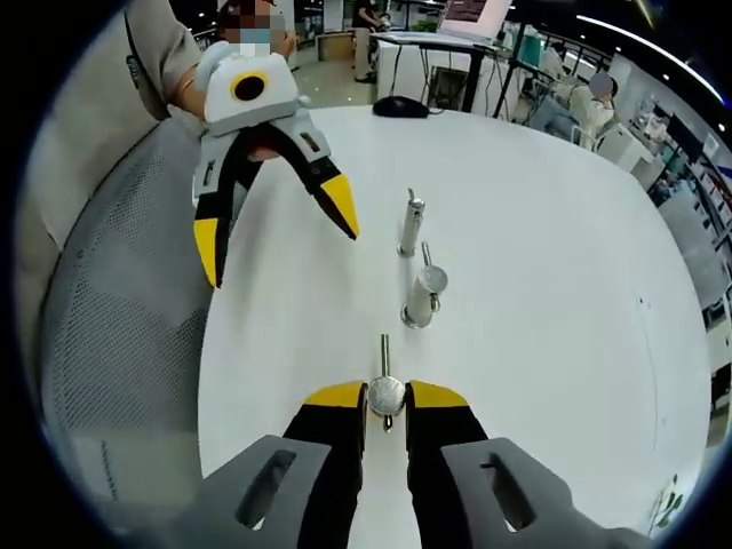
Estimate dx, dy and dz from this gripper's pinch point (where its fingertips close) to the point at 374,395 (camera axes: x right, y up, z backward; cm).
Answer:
(-0.7, 0.3, 1.5)

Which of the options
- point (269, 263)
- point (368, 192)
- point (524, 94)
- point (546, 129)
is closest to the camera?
point (269, 263)

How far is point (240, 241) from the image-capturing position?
0.781 feet

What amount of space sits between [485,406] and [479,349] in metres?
0.050

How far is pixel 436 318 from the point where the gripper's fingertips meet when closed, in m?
0.092

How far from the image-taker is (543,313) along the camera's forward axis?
0.205m

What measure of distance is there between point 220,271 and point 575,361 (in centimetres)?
32.6

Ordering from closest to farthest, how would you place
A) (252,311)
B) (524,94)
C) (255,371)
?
(255,371) < (252,311) < (524,94)

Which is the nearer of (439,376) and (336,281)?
(439,376)

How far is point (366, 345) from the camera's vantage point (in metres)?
0.189

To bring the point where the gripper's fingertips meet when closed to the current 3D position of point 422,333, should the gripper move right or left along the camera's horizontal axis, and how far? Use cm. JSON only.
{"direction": "right", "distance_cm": 3.1}

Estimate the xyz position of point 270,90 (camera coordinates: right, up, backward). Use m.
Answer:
(-0.081, 0.138, -0.125)

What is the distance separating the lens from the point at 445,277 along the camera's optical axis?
148 millimetres

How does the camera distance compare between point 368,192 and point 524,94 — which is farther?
point 524,94

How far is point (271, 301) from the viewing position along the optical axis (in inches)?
8.06

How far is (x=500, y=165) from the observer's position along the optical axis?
32.8 centimetres

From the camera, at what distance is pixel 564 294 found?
216 millimetres

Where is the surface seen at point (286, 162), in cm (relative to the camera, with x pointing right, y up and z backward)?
(-13.9, 16.9, -31.1)

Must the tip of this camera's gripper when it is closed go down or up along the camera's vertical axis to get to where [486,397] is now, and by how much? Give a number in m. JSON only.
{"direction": "down", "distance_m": 0.037}

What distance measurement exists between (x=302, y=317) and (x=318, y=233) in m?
0.091

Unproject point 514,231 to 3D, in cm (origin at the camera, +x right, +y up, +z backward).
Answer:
(16.1, 5.5, -25.6)

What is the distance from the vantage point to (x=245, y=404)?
0.158 metres

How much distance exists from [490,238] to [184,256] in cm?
35.3

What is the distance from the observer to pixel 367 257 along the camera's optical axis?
230 millimetres

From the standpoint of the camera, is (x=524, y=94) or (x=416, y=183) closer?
(x=416, y=183)

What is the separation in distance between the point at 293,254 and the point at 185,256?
5.60 inches

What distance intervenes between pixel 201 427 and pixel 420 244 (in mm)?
279
